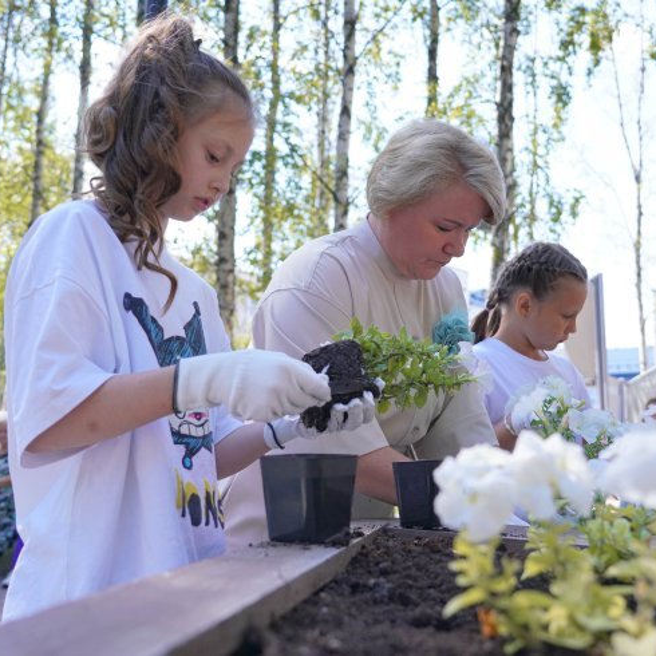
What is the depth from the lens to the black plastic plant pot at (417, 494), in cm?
193.0
